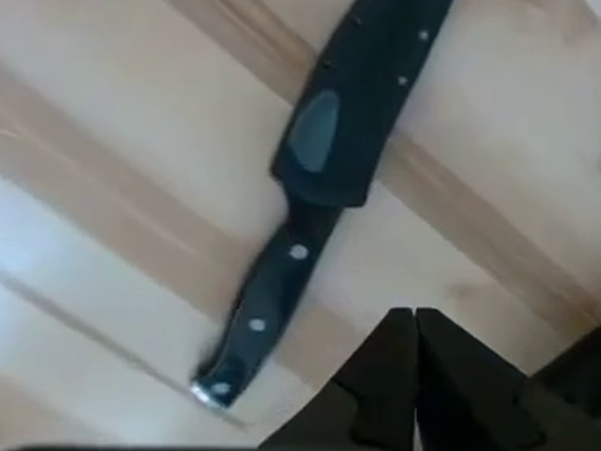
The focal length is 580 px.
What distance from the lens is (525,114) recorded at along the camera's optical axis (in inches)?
7.28

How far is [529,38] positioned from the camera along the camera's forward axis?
174mm

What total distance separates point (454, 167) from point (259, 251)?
78mm

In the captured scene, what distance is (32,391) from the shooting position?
266mm

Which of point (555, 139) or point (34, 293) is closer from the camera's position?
point (555, 139)

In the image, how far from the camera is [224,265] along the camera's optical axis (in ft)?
0.737

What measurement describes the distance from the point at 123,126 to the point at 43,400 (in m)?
0.139

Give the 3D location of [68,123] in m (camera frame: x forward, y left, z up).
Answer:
(0.206, 0.078, 0.035)

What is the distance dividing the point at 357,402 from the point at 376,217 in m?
0.144

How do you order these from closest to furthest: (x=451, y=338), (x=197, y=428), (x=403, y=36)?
(x=451, y=338)
(x=403, y=36)
(x=197, y=428)

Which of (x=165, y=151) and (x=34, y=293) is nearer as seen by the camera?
(x=165, y=151)

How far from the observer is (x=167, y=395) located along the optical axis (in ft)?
0.849

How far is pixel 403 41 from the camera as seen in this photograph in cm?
17.1

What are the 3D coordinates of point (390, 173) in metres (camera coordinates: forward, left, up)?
(0.200, -0.032, 0.018)

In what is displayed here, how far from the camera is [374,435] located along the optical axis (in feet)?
0.197

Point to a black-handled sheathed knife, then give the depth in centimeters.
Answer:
[332, 137], 18.5 centimeters

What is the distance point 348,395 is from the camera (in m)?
0.070

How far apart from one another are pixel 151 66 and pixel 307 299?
0.101 metres
